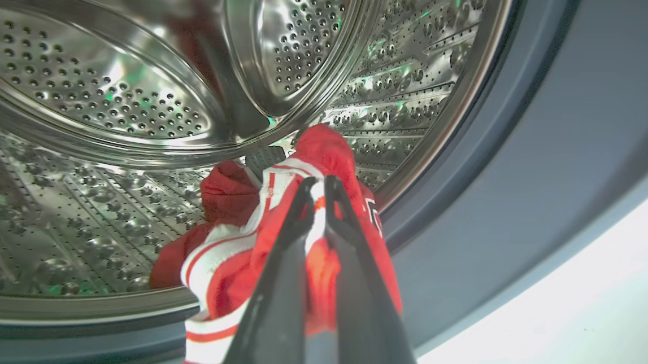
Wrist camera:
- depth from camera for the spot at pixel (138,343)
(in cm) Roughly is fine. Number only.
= 17
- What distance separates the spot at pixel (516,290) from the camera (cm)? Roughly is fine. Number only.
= 15
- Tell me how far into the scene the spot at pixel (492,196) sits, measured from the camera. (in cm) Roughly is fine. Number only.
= 16
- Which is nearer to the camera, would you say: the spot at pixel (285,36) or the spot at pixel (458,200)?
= spot at pixel (458,200)
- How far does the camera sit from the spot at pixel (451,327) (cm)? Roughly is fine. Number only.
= 16
